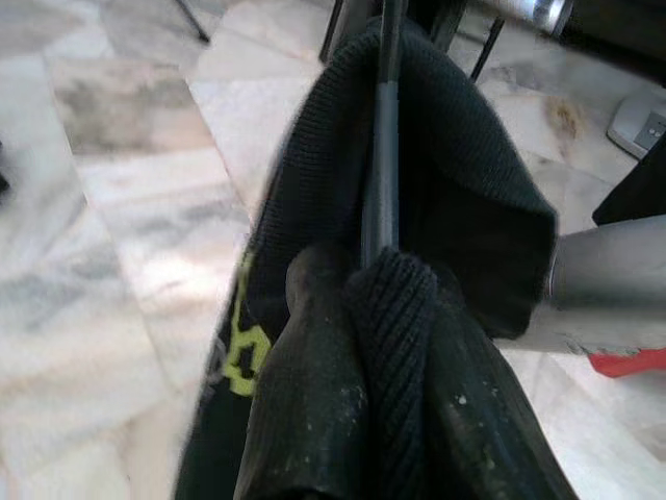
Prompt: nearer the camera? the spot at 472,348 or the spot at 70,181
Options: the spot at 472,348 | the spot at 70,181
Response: the spot at 472,348

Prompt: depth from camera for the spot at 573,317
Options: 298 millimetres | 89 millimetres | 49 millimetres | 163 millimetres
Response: 298 millimetres

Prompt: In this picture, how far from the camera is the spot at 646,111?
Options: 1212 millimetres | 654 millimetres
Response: 1212 millimetres

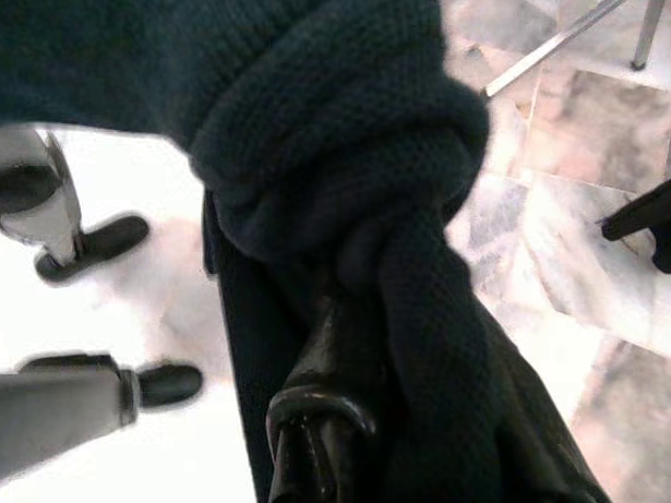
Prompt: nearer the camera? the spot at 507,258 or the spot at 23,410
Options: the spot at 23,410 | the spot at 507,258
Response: the spot at 23,410

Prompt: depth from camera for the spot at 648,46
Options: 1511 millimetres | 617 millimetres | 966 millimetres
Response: 966 millimetres

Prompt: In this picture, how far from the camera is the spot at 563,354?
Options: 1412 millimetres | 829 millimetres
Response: 829 millimetres

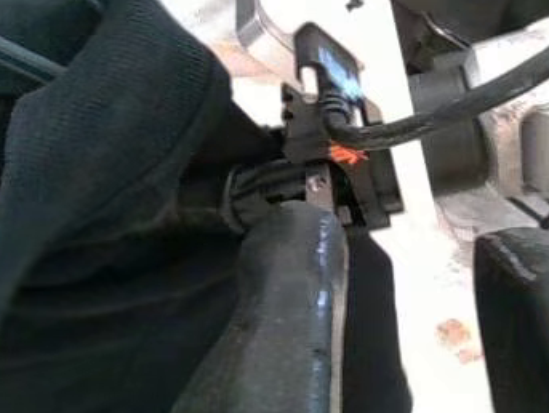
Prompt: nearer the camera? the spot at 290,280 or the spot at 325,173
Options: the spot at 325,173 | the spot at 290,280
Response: the spot at 290,280

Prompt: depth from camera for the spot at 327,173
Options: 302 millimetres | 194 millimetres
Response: 194 millimetres

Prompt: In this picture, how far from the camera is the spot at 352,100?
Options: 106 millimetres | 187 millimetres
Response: 187 millimetres

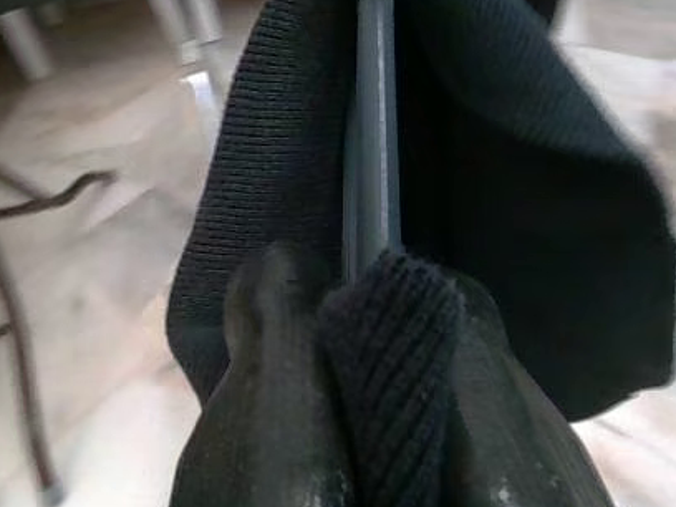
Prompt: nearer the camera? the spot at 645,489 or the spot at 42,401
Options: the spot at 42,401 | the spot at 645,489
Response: the spot at 645,489

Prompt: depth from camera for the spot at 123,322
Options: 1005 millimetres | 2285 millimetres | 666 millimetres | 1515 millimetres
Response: 1005 millimetres

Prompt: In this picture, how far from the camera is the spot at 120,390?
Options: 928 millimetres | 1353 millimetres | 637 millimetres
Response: 928 millimetres

